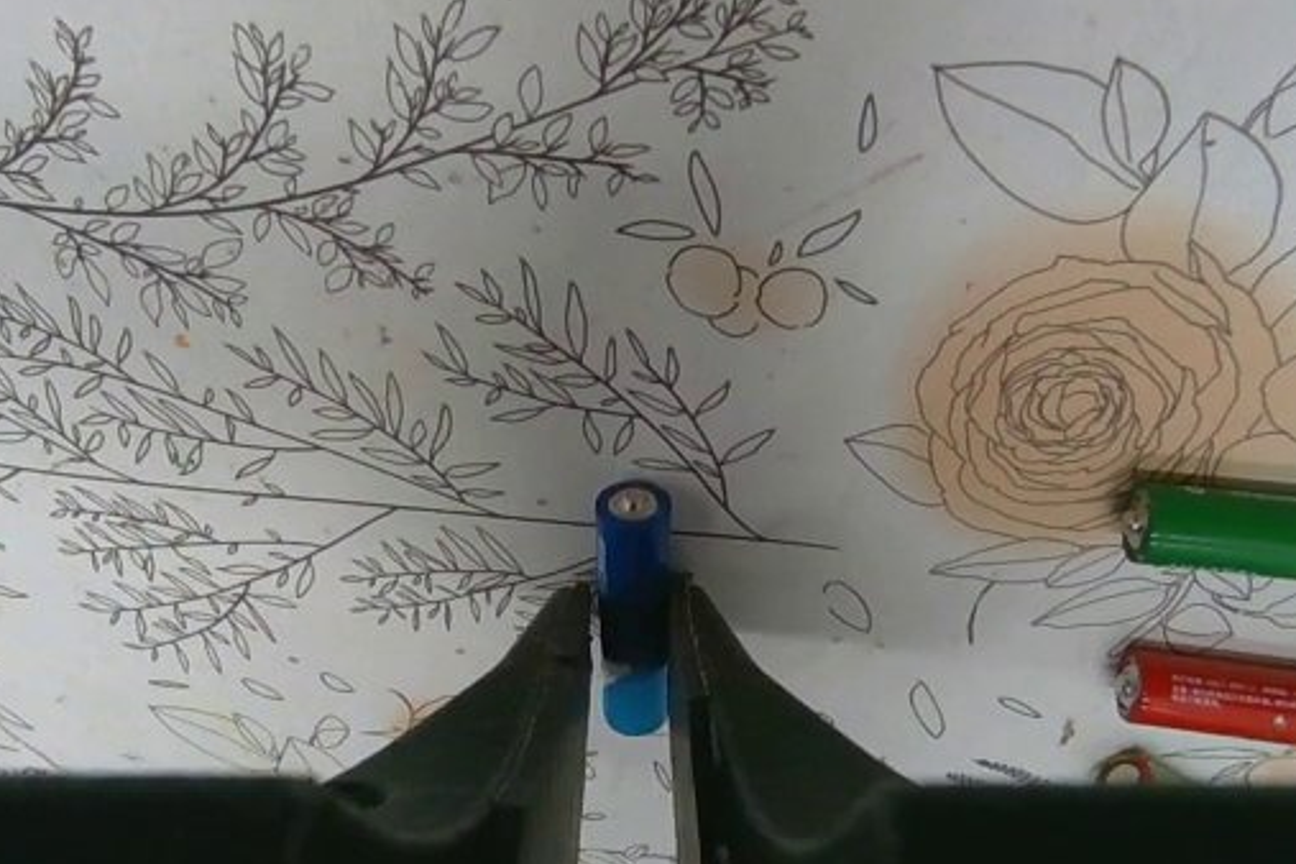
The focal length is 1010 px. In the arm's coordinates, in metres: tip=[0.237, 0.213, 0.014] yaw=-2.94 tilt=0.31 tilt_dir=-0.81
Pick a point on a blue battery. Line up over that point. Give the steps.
Blue battery: at (630, 509)
Going straight down, the gripper lands at: (630, 610)
Offset right in the image ≈ 0.000 m
Offset up in the image ≈ 0.021 m
Image right, in the arm's axes = (cos(yaw), sin(yaw)) = (cos(-2.94), sin(-2.94)) = (-0.980, -0.200)
Image up, in the arm's axes = (-sin(yaw), cos(yaw)) = (0.200, -0.980)
Move = offset right * image right + offset up * image up = 0.000 * (-0.980, -0.200) + 0.021 * (0.200, -0.980) = (0.004, -0.021) m
Goal = tip + move = (0.237, 0.213) + (0.004, -0.021) = (0.241, 0.192) m
Distance to move = sqrt(0.004^2 + (-0.021)^2) = 0.021 m
Lined up before the move (within 0.02 m)? 0.021 >= 0.02, so no
